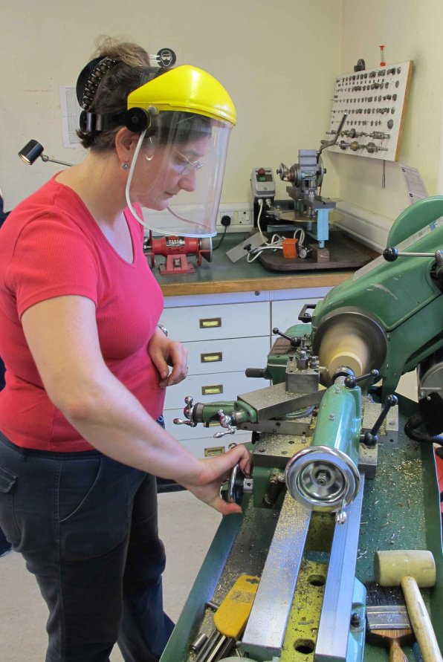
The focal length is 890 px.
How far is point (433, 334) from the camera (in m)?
1.730
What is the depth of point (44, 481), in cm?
163.7
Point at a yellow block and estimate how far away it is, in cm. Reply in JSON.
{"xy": [236, 607], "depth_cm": 135.3}
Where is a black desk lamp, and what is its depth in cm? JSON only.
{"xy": [36, 153], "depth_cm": 253.7}
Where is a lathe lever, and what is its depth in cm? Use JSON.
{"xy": [372, 433], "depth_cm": 158.6}
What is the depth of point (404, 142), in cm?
288.5
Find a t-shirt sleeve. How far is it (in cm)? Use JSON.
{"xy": [52, 262], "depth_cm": 140.4}
